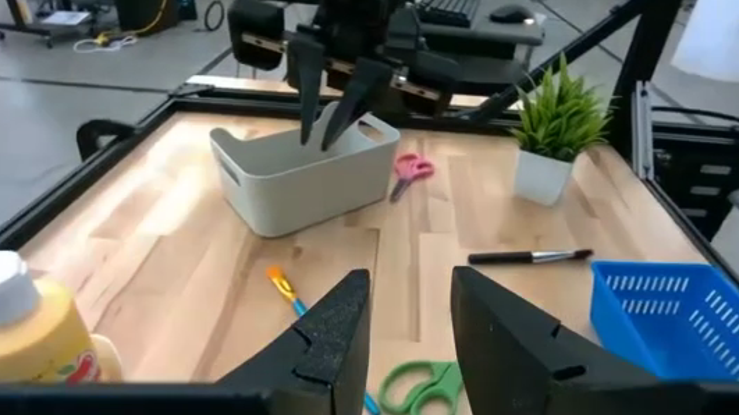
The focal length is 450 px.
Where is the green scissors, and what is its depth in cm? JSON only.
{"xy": [441, 386], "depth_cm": 33.8}
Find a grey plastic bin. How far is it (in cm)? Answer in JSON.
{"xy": [292, 184], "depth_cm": 45.2}
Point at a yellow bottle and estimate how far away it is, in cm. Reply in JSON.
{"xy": [14, 336], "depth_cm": 19.3}
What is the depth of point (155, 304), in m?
0.40
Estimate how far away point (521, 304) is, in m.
0.08
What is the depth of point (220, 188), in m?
0.56
